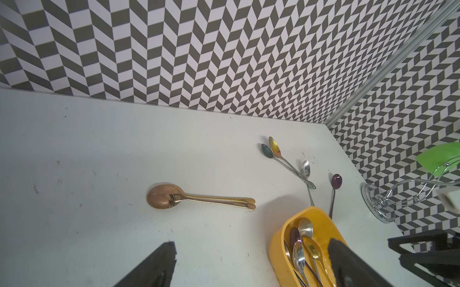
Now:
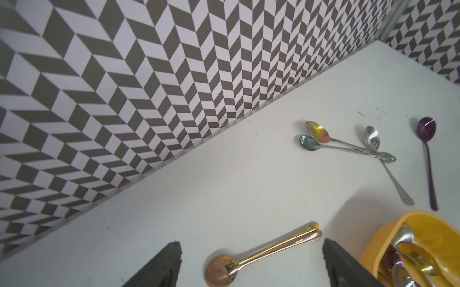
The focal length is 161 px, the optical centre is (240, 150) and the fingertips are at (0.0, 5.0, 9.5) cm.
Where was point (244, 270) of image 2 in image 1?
[186, 203]
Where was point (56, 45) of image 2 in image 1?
out of view
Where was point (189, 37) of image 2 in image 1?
[201, 21]
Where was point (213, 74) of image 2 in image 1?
[205, 59]
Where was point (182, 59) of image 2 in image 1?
[189, 31]
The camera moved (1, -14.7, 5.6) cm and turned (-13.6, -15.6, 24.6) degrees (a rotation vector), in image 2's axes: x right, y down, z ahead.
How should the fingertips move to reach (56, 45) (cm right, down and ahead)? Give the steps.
Same point in image 1: out of view, so can't triangulate
Estimated depth ≈ 15.6 cm
Right of the camera ≈ -17.8 cm
Down from the camera ≈ -9.6 cm
Offset = (right, down, depth) − fingertips = (-17.8, -9.6, 15.6) − (0.0, 5.0, 9.5) = (-17.8, -14.6, 6.1) cm
Between the fingers? no
